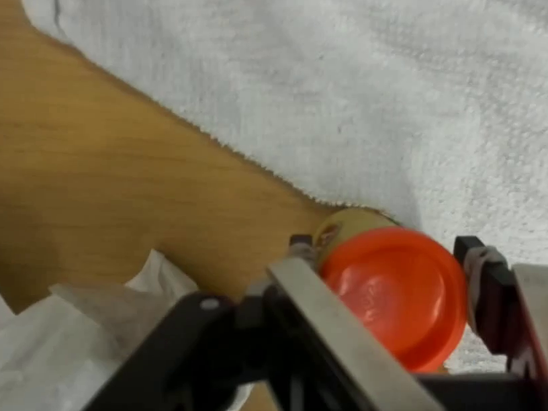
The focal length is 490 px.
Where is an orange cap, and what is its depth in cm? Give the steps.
Location: (393, 272)
Edge pixels: (357, 235), (457, 343)
Size in pixels = sqrt((457 - 357)^2 + (343 - 235)^2) = 147 px
Physical size ≈ 4.7 cm
Depth = focal length * physical size / size in pixels = 490 * 4.7 / 147 = 15.7 cm
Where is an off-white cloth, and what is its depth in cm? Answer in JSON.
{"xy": [473, 91], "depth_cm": 21.4}
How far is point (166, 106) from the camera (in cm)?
21.1
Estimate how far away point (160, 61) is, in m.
0.206
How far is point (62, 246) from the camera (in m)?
0.220
